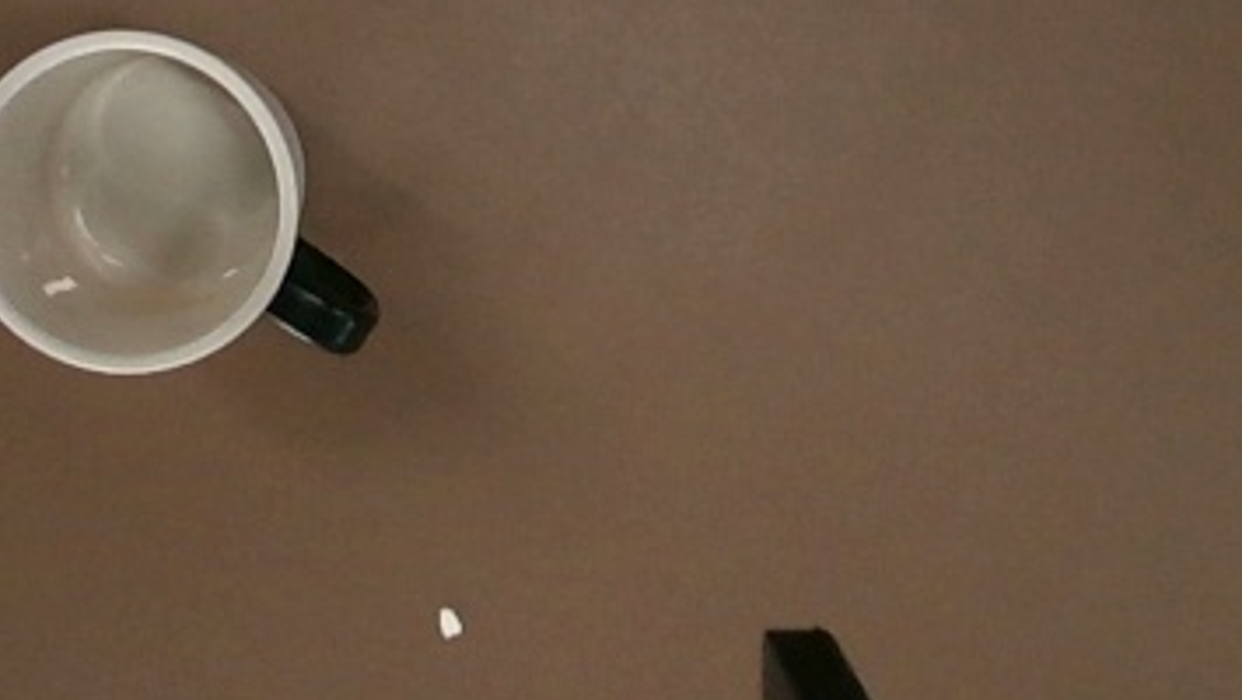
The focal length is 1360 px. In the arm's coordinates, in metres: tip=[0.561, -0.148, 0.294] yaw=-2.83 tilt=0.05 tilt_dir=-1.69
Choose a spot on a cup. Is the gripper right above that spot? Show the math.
Cup: pixel (124, 180)
Going straight down, the gripper lands at: (396, 278)
Offset right in the picture ≈ -0.091 m
Offset up in the picture ≈ 0.034 m
Picture right, in the arm's axes = (cos(yaw), sin(yaw)) = (cos(-2.83), sin(-2.83)) = (-0.952, -0.307)
Picture up, in the arm's axes = (-sin(yaw), cos(yaw)) = (0.307, -0.952)
Move = offset right × picture right + offset up × picture up = -0.091 × (-0.952, -0.307) + 0.034 × (0.307, -0.952) = (0.097, -0.004) m
Target = tip + move = (0.561, -0.148) + (0.097, -0.004) = (0.658, -0.152) m
Length of the move = √(0.097² + (-0.004)²) = 0.097 m
Lined up (within 0.02 m)? 0.097 ≥ 0.02, so no
